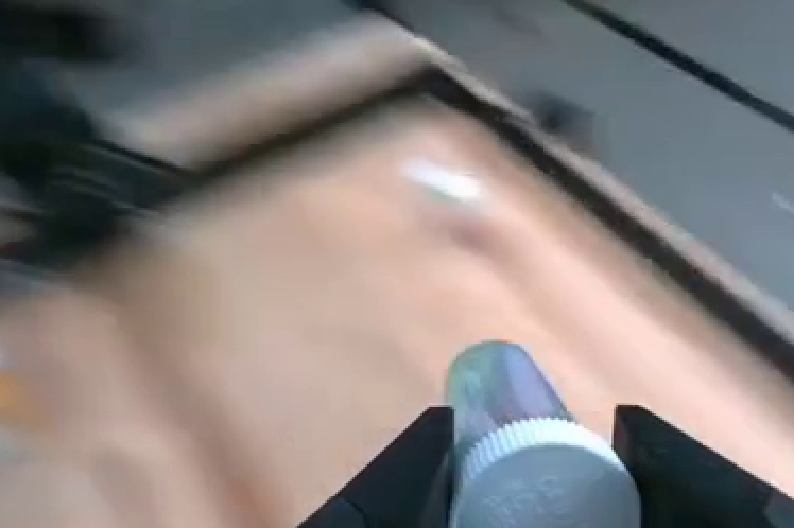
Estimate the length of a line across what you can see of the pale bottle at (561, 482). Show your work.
Physical size ≈ 2.3 cm
Edge pixels: (452, 484), (632, 481)
Size in the image = sqrt((632 - 452)^2 + (484 - 481)^2) = 180 px
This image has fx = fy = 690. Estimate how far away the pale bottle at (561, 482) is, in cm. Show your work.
Distance from the camera = focal length * physical size / size in the image = 690 * 2.3 / 180 = 8.8 cm
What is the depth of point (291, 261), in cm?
56.8
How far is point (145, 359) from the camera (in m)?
0.514
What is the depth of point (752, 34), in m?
2.365
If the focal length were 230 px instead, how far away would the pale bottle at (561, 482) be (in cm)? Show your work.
Distance from the camera = focal length * physical size / size in the image = 230 * 2.3 / 180 = 2.9 cm
